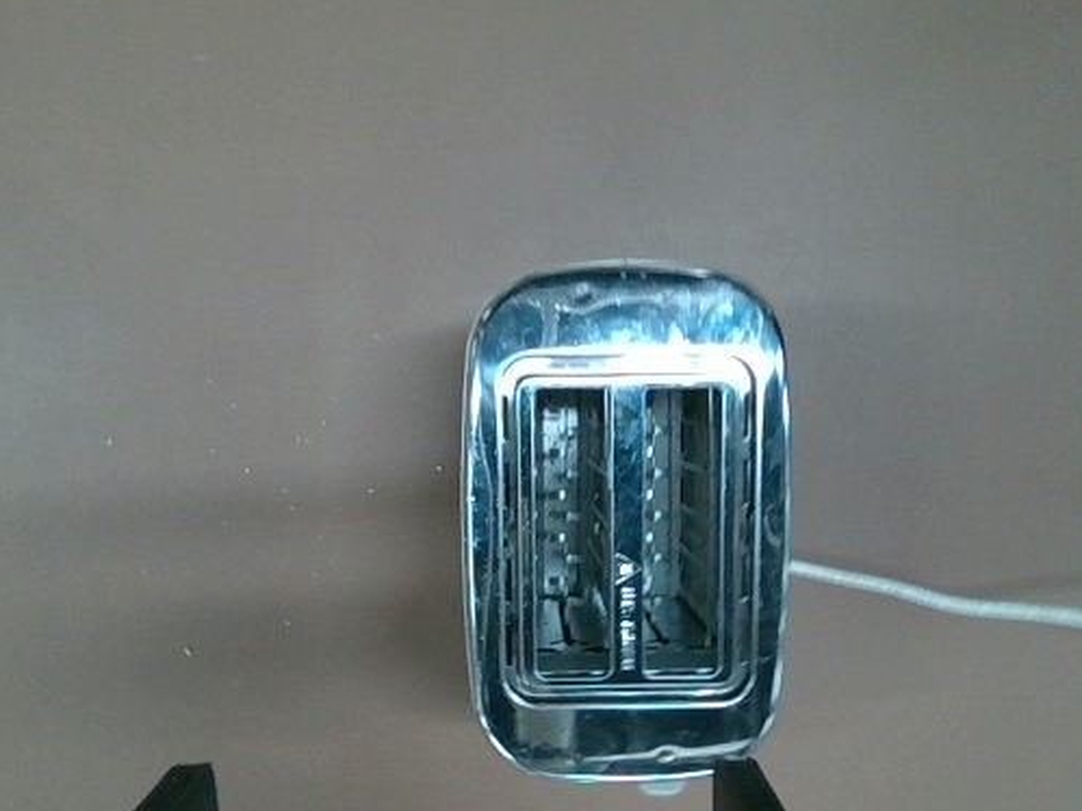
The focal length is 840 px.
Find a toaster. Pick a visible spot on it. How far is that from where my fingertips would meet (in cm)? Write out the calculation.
Where the fingertips would meet: pixel (466, 775), depth: about 16.4 cm
Toaster: pixel (627, 523), depth: about 39.6 cm
Forward = object depth - fingertip depth = 39.6 - 16.4 = 23.2 cm
Right of the fingertips: about 6.1 cm
Down from the fingertips: about -3.4 cm
Total distance = sqrt(forward^2 + right^2 + down^2) = sqrt(23.2^2 + 6.1^2 + (-3.4)^2) = 24.2 cm
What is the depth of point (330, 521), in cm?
57.6
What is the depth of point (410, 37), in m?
0.543
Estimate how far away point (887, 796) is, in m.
0.596
